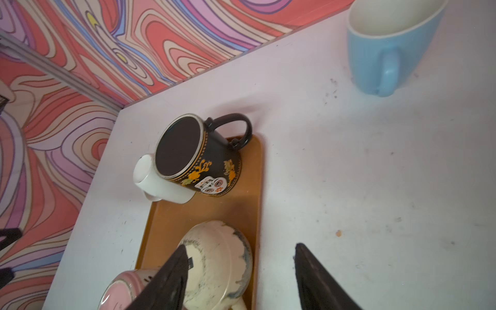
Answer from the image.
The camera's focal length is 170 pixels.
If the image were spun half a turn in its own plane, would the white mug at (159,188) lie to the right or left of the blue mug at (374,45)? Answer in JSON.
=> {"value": "right"}
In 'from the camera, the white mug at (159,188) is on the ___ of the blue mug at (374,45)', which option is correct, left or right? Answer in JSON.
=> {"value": "left"}
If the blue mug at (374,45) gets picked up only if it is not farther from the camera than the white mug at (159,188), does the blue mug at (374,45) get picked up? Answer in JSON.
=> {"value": "yes"}
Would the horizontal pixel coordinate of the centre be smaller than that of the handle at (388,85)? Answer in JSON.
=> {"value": "yes"}
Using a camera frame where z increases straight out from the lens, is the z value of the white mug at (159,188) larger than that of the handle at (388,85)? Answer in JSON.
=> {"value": "yes"}
